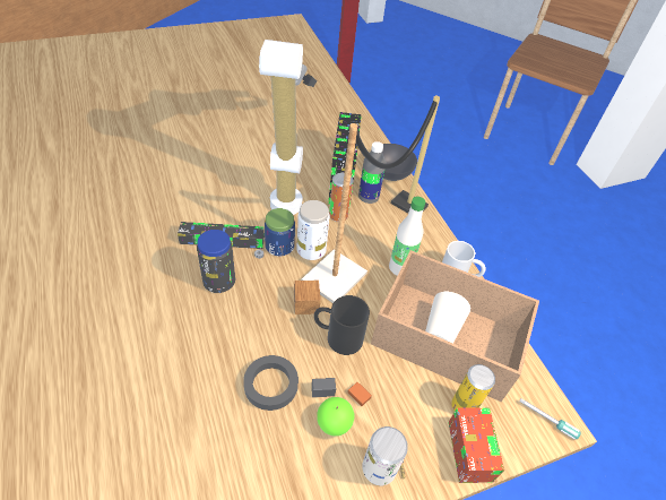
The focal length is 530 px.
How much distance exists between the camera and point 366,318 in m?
1.093

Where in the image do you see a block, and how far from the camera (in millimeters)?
[306,296], 1185 millimeters

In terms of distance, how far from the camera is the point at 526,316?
1188 millimetres

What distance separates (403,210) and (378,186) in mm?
103

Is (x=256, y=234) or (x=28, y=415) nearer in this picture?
(x=28, y=415)

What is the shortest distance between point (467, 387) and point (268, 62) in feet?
2.410

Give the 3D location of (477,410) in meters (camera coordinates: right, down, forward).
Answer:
(0.281, 0.310, 1.023)

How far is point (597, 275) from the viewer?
93.28 inches

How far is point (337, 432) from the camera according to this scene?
1.002 metres

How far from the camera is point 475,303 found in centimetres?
123.3

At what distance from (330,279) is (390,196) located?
1.201 ft

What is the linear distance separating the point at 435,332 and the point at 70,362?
2.521 ft

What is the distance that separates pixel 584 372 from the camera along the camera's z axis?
6.678 feet

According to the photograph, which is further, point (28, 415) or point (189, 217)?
point (189, 217)

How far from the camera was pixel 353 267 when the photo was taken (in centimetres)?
130.5

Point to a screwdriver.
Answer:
(560, 423)

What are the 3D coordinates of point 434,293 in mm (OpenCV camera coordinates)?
(245, 105, 1271)

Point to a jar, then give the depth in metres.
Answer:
[216, 260], 1.147 metres

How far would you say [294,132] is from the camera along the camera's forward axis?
1.223 meters

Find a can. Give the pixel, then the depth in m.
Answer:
[337,197], 1.355 m

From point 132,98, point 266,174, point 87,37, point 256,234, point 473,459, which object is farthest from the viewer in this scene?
point 87,37
